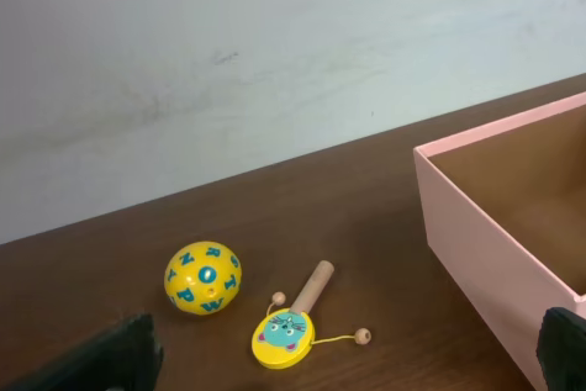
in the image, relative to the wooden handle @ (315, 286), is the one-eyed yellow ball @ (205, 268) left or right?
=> Left.
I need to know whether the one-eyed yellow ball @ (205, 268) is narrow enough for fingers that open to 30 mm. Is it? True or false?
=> False.
